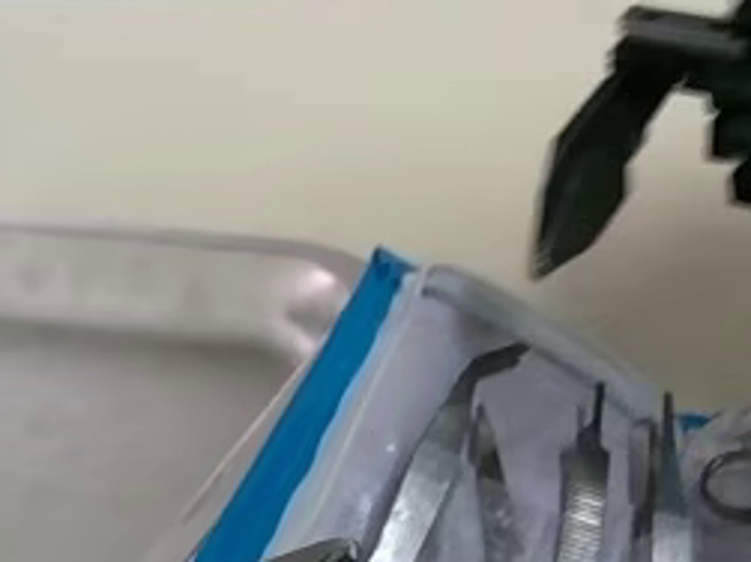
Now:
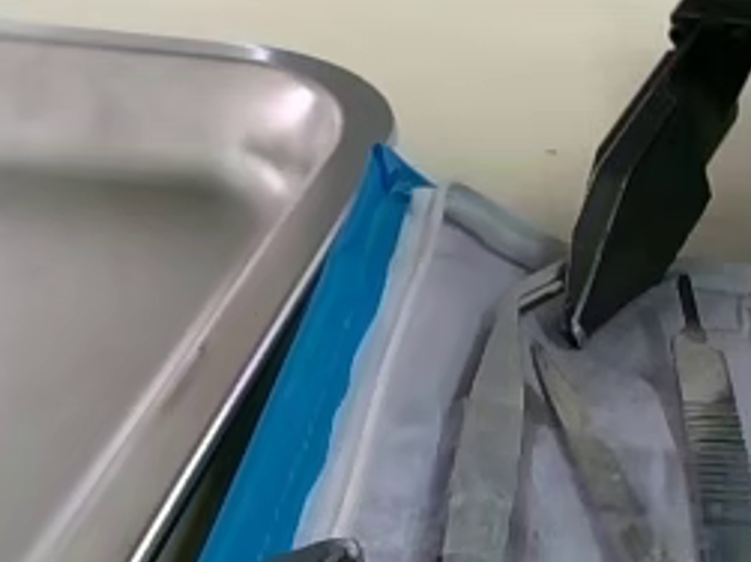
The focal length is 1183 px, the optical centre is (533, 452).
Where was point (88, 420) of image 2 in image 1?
[156, 519]
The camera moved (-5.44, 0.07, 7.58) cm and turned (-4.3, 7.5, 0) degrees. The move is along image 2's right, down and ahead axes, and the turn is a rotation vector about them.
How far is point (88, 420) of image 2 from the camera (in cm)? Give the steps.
In image 1: (156, 519)
Lens distortion: small
With the camera's turn undone = (156, 519) rotated by (4.3, -7.5, 0) degrees = (-22, 431)
Shift in x = -22 - 88 = -110 px
Pixels from centre = -22 - 533 = -555 px
Depth = (focal length * move right - pixels from centre * move ahead) / shift = (1183 * (-5.44) - (-555) * 7.58) / (-110) = (-6435.52 - (-4206.9)) / (-110) = -2228.62 / (-110) = 20.3 cm
